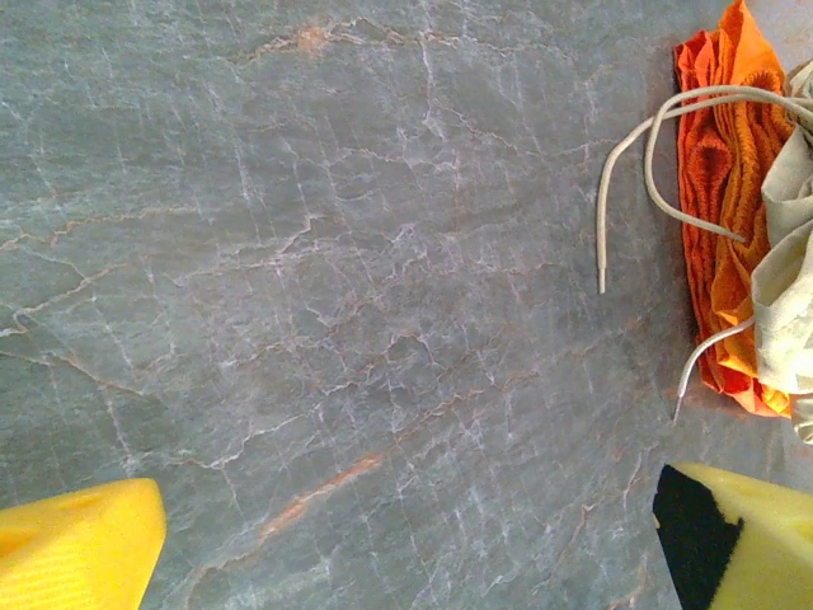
Work out how far the orange shorts @ (x=724, y=191) is from the camera's viewpoint.
A) 11.5 cm B) 21.2 cm C) 6.2 cm D) 39.1 cm
D) 39.1 cm

Work out how far the loose drawstring @ (x=605, y=186) is from the camera's viewpoint.
A) 32.7 cm B) 70.1 cm
A) 32.7 cm

Lateral offset direction of the orange shorts @ (x=724, y=191) relative to the TCP: left or right?
A) right B) left
A) right

In gripper terms, how much left/right and up/down until the tool tip points at the loose drawstring @ (x=605, y=186)?
A) right by 13.0 cm, then up by 0.1 cm B) left by 13.0 cm, then up by 0.1 cm
A) right by 13.0 cm, then up by 0.1 cm

